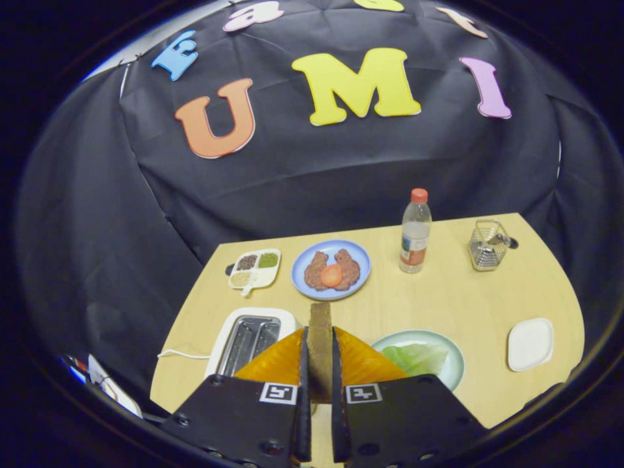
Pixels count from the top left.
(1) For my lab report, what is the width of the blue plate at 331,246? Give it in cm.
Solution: 20.3 cm.
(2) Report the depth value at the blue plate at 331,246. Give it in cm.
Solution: 59.6 cm.
